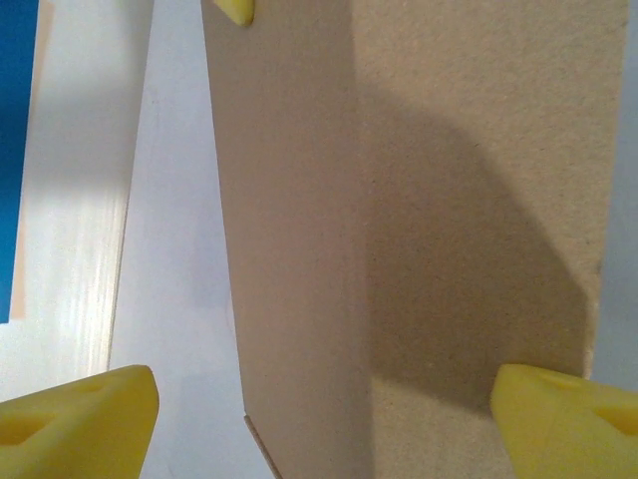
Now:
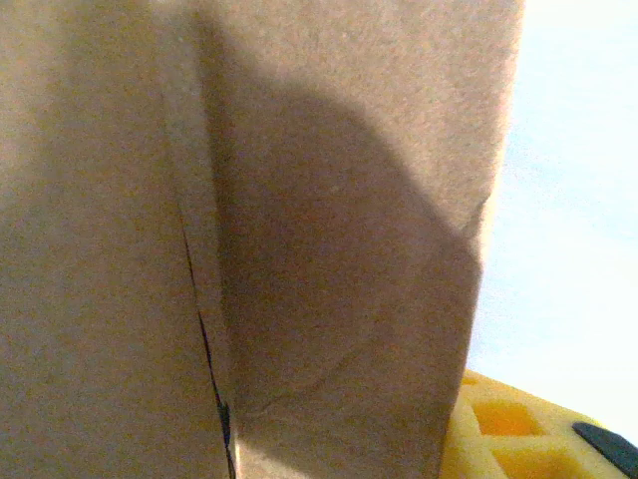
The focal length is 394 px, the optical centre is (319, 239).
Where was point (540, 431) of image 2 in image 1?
moved
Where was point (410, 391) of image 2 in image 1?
moved
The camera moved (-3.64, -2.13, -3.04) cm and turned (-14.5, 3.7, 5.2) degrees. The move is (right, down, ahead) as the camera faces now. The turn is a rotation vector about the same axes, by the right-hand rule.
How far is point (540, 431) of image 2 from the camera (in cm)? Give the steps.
In image 1: it moved, so can't triangulate
Estimated depth ≈ 6.0 cm
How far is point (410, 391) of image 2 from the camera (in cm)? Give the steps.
In image 1: it moved, so can't triangulate
Estimated depth ≈ 6.4 cm
